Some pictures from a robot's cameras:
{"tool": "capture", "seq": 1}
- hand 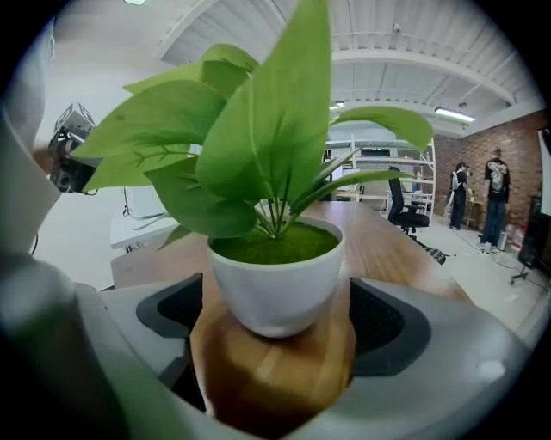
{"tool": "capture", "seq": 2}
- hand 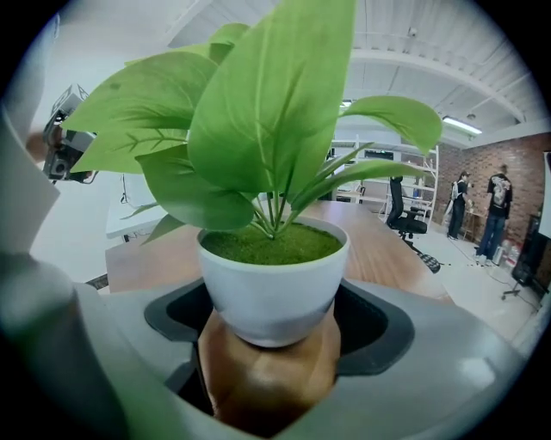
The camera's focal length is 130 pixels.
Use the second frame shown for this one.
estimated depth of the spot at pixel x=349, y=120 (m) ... 2.7
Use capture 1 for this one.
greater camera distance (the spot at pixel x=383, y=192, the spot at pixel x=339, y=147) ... spot at pixel x=383, y=192
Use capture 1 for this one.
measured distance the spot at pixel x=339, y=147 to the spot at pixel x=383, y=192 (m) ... 2.2
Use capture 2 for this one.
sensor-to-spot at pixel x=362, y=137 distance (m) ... 3.1
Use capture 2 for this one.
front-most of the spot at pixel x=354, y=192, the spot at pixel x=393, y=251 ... spot at pixel x=393, y=251
